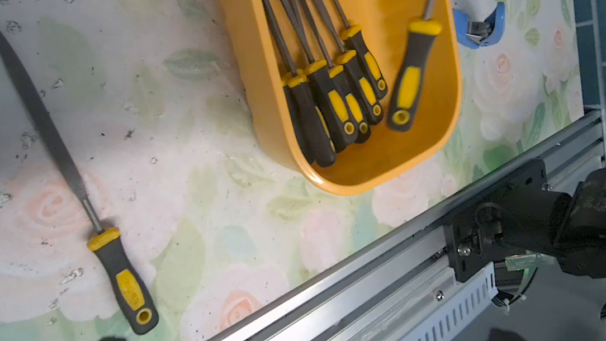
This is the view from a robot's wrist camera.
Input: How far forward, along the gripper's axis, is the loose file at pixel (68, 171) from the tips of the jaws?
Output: 11 centimeters
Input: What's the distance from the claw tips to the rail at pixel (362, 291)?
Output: 25 centimeters
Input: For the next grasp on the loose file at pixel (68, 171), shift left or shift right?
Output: Left
